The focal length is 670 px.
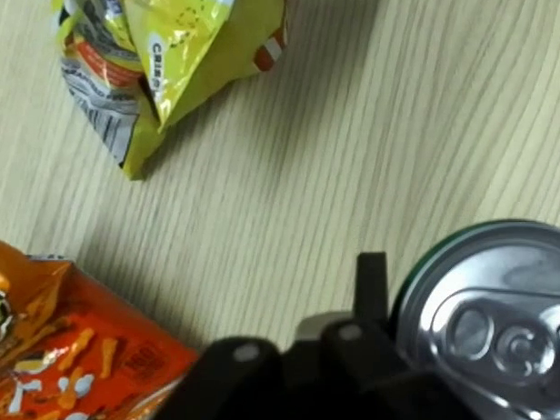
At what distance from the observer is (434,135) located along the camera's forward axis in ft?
1.013

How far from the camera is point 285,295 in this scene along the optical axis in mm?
318

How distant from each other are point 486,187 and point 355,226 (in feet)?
0.211

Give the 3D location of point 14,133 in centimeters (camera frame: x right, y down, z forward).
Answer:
(-12.6, -3.7, 34.6)

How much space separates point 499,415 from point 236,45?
0.186 m

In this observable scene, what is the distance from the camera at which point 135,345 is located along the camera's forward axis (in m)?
0.300

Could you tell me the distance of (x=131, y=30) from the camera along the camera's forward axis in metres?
0.271

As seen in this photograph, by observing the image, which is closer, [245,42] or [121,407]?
[245,42]

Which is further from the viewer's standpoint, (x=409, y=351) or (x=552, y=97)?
(x=552, y=97)

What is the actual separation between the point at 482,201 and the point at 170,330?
0.524 feet

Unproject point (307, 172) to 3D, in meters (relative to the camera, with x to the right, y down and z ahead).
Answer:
(0.014, -0.018, 0.319)

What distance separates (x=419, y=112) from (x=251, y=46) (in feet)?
0.282

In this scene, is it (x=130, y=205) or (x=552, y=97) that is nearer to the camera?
(x=552, y=97)

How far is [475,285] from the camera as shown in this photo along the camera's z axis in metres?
0.135

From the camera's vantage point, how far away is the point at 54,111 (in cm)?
34.3

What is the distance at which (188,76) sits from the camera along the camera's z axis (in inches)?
10.16

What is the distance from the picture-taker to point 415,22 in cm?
31.3
